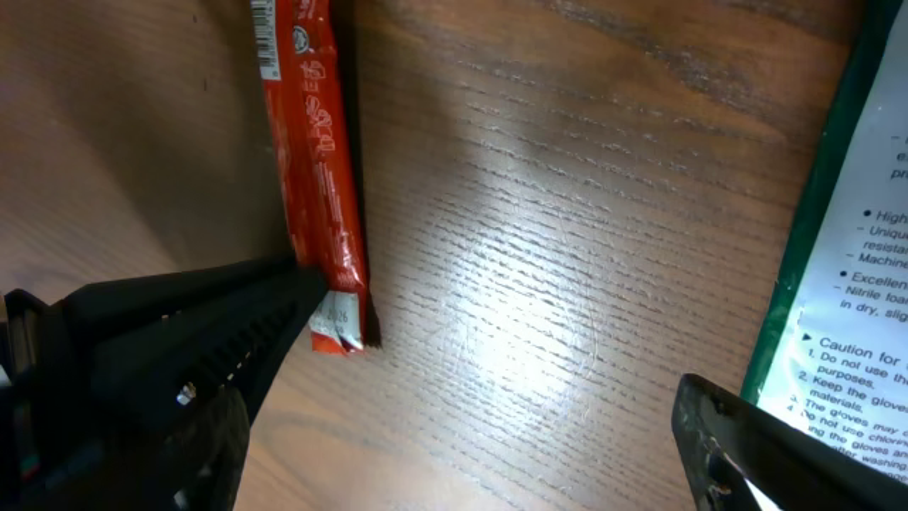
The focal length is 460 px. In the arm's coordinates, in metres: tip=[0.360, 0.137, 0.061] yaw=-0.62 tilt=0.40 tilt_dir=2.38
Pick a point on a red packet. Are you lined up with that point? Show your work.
Red packet: pixel (294, 37)
Spot straight below the gripper: (533, 284)
Error right in the picture ≈ -0.083 m
Error up in the picture ≈ 0.078 m
Picture right, in the arm's axes = (cos(yaw), sin(yaw)) = (cos(-0.62), sin(-0.62)) = (0.814, -0.581)
Picture up, in the arm's axes = (-sin(yaw), cos(yaw)) = (0.581, 0.814)
Move = error right * picture right + error up * picture up = -0.083 * (0.814, -0.581) + 0.078 * (0.581, 0.814) = (-0.022, 0.112) m
Target = tip + move = (0.360, 0.137) + (-0.022, 0.112) = (0.338, 0.249) m
Length of the move = sqrt((-0.022)^2 + 0.112^2) = 0.114 m
Lined up (within 0.02 m)? 0.114 >= 0.02, so no
